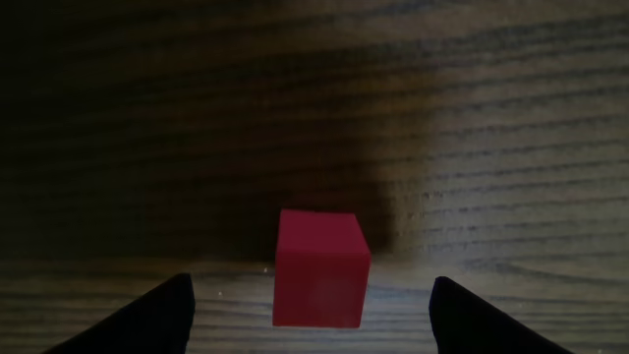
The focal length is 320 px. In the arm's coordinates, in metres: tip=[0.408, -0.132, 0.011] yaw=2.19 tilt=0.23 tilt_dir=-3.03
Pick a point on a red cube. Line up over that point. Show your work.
Red cube: at (321, 267)
Going straight down, the gripper lands at: (308, 295)
Error right in the picture ≈ 0.003 m
Error up in the picture ≈ 0.015 m
Picture right, in the arm's axes = (cos(yaw), sin(yaw)) = (cos(2.19), sin(2.19)) = (-0.580, 0.814)
Picture up, in the arm's axes = (-sin(yaw), cos(yaw)) = (-0.814, -0.580)
Move = error right × picture right + error up × picture up = 0.003 × (-0.580, 0.814) + 0.015 × (-0.814, -0.580) = (-0.014, -0.006) m
Goal = tip + move = (0.408, -0.132) + (-0.014, -0.006) = (0.394, -0.138) m
Distance to move = √((-0.014)² + (-0.006)²) = 0.015 m
Lined up to begin with (within 0.02 m)? 0.015 < 0.02, so yes
